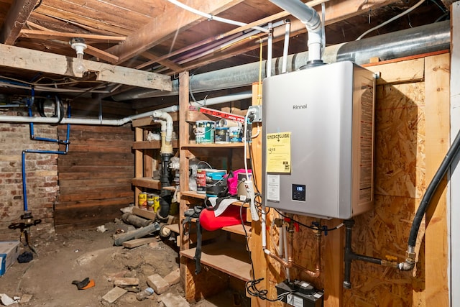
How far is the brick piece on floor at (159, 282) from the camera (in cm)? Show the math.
Opposite edges: (149, 275), (165, 291)
True span ~ 19.9 cm
Span in the image = sqrt((165 - 149)**2 + (291 - 275)**2) = 23 px
Focal length ~ 290 px
Depth = focal length * true span / span in the image = 290 * 19.9 / 23 = 250.9 cm
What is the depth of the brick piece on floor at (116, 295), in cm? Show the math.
Opposite edges: (105, 301), (122, 288)
True span ~ 18.2 cm
Span in the image = sqrt((122 - 105)**2 + (301 - 288)**2) = 21 px
Depth = focal length * true span / span in the image = 290 * 18.2 / 21 = 251.3 cm
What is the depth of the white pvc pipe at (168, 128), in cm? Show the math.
Opposite edges: (155, 110), (171, 141)
True span ~ 36.6 cm
Span in the image = sqrt((171 - 155)**2 + (141 - 110)**2) = 35 px
Depth = focal length * true span / span in the image = 290 * 36.6 / 35 = 303.3 cm
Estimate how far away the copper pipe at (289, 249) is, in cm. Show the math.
Opposite edges: (263, 250), (321, 250)
True span ~ 30.1 cm
Span in the image = 321 - 263 = 58 px
Depth = focal length * true span / span in the image = 290 * 30.1 / 58 = 150.5 cm
